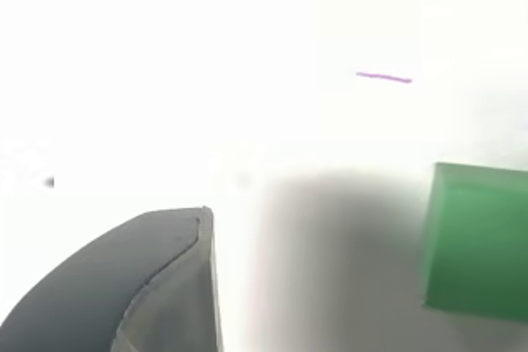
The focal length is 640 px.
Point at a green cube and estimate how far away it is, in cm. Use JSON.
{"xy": [502, 243], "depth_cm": 18.8}
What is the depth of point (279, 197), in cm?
24.1
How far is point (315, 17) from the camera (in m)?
0.217
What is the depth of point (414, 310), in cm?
24.2
